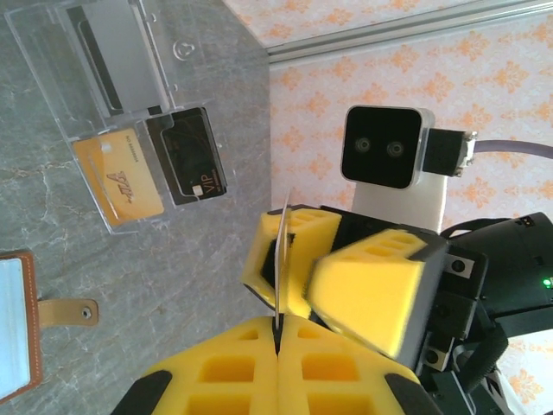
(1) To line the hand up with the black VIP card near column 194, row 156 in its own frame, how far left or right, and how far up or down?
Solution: Left by 8.2 cm, down by 2.8 cm.
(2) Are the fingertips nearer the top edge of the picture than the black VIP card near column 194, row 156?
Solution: Nope.
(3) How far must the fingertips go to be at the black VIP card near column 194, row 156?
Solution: About 27.0 cm.
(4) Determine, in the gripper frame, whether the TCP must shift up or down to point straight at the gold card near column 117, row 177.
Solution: Down.
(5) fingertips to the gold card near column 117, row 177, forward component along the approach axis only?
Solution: About 22.6 cm.
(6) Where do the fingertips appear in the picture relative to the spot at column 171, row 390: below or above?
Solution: Above.
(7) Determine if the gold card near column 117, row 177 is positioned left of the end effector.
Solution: Yep.
